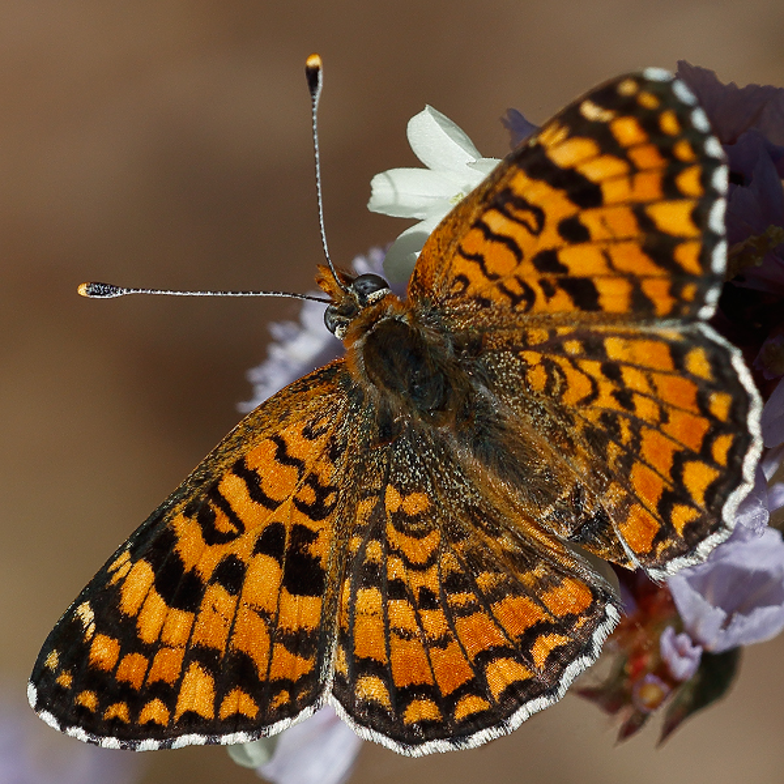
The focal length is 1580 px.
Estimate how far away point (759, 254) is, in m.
0.062
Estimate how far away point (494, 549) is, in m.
0.064
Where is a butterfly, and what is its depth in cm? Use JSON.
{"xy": [447, 467], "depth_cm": 6.7}
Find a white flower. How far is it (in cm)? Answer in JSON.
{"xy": [426, 184], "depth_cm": 7.2}
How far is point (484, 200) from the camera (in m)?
0.060
